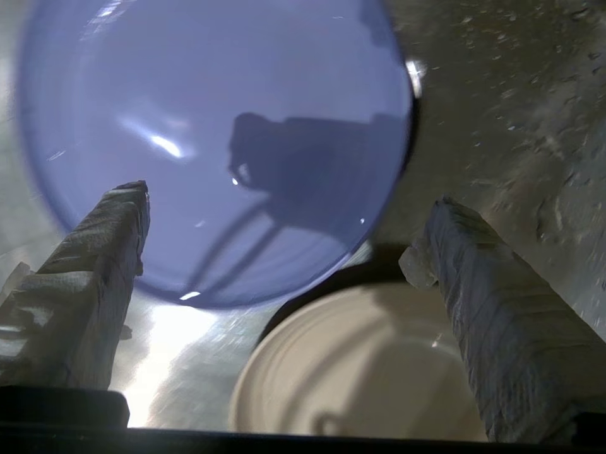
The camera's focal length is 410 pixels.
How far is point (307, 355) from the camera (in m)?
0.240
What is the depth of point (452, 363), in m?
0.231
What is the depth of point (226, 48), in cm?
19.2
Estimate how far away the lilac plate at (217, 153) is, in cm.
21.2
